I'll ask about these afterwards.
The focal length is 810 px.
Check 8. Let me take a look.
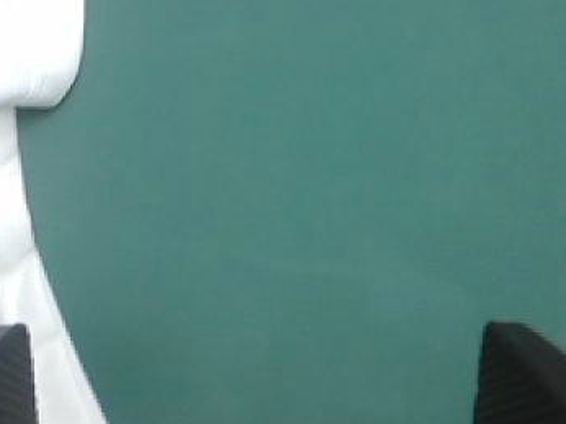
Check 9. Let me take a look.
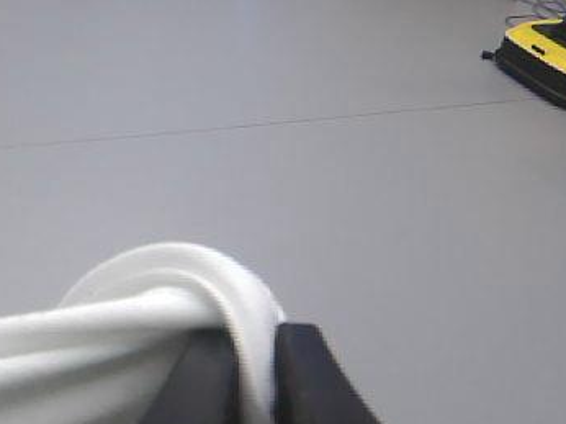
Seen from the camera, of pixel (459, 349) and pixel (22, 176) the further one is pixel (22, 176).
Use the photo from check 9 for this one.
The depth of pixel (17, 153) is 1125 mm.
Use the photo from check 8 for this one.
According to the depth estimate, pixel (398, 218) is 382 mm from the camera.
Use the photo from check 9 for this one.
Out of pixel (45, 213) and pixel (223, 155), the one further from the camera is pixel (223, 155).
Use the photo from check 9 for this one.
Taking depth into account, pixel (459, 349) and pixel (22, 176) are 603 mm apart.
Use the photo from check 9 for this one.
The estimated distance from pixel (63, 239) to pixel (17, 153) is 214 mm.
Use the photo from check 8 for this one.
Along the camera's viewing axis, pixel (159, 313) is 344 mm out.
